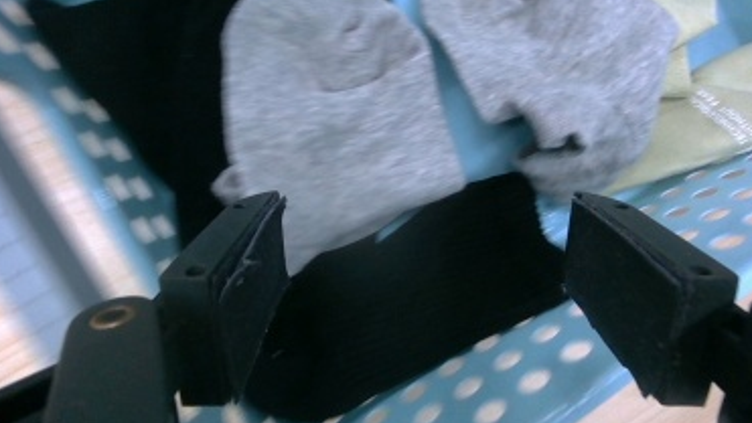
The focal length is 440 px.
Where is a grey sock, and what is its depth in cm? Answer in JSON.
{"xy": [339, 140], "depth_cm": 15.3}
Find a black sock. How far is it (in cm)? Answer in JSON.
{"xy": [394, 302], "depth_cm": 16.9}
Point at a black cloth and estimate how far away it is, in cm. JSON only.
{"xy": [134, 41], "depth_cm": 14.0}
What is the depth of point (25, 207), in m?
0.091
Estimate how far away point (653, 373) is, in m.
0.071
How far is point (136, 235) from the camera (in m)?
0.126
